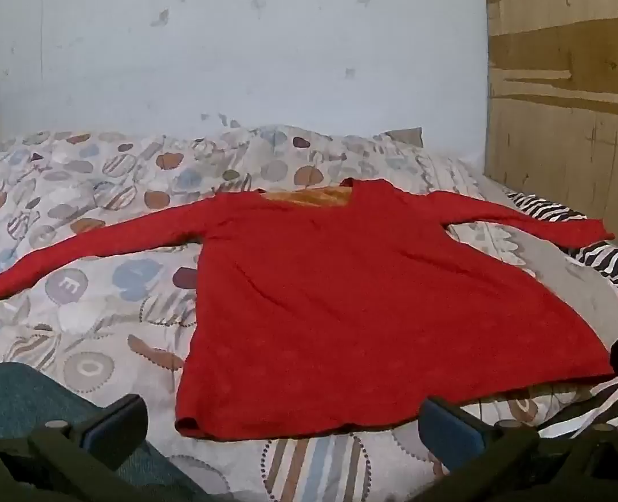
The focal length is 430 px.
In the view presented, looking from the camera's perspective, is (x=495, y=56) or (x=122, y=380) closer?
(x=122, y=380)

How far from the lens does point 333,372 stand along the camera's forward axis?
334 mm

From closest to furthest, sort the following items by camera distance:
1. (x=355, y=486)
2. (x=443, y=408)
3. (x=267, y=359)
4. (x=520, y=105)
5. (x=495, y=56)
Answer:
(x=443, y=408) < (x=355, y=486) < (x=267, y=359) < (x=520, y=105) < (x=495, y=56)

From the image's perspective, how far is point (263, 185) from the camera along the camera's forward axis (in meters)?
0.835

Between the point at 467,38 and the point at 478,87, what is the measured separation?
227mm

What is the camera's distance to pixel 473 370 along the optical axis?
0.307 m

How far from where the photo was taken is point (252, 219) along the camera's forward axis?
2.103 ft

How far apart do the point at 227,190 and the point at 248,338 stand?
49.5 cm

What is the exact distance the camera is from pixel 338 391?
31.6 centimetres

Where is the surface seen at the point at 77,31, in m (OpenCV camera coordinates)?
(-1.007, -1.021, 1.517)

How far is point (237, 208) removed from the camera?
674mm

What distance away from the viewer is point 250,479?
28.2cm

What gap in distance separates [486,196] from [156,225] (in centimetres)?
64.9

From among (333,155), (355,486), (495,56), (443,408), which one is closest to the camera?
(443,408)

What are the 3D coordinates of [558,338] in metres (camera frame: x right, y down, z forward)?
(0.226, 0.072, 0.330)

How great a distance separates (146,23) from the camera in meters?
1.537

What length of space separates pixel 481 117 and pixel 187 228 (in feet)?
5.099

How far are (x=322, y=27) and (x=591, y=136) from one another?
1112 millimetres

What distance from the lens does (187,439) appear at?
29.2cm

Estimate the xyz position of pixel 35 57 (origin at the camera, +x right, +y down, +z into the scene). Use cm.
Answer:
(-124.3, -94.9, 153.3)

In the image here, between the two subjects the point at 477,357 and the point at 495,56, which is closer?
the point at 477,357

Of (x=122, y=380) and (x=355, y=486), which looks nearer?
(x=355, y=486)

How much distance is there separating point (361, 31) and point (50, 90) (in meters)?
1.398
